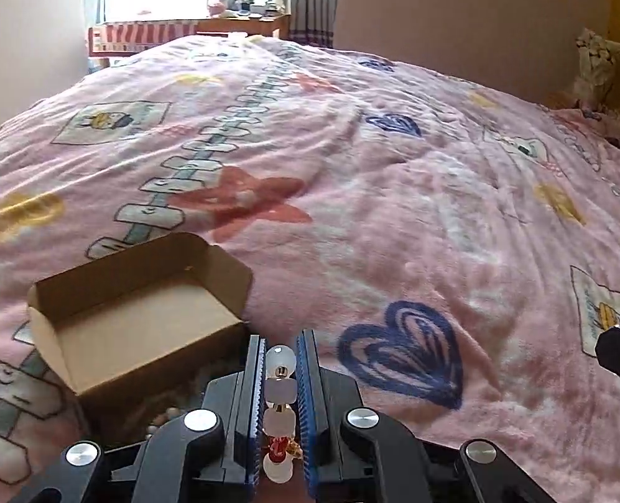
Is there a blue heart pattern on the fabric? Yes, there are blue hearts on the fabric.
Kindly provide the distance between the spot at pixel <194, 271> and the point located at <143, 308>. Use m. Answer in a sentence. Taking depth into account, the spot at pixel <194, 271> and the point located at <143, 308> are 0.064 meters apart.
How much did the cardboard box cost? I can't tell the price of the box from this photo.
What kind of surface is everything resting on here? A bed with a patterned pink cover
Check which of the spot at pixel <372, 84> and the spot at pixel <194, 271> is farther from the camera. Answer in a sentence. Of the spot at pixel <372, 84> and the spot at pixel <194, 271>, the more remote from the camera is the spot at pixel <372, 84>.
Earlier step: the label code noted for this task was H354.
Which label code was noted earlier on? The label code noted earlier was H354.
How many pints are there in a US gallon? Eight pints
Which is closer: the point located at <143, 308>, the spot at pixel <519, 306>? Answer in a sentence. Between the spot at pixel <519, 306> and the point located at <143, 308>, the nearer to the camera turns out to be the point located at <143, 308>.
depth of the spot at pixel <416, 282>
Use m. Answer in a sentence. The camera sees the spot at pixel <416, 282> at a depth of 0.397 meters.
